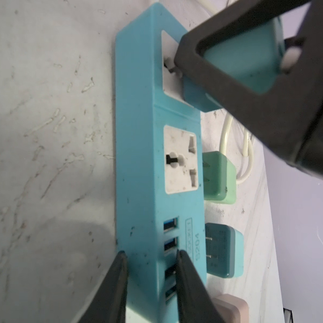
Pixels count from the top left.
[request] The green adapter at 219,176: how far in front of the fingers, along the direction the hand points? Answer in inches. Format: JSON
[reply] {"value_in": 3.0}
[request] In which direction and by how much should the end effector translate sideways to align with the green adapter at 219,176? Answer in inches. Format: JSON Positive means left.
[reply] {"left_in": -2.4}
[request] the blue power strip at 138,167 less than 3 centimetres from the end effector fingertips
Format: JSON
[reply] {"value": false}
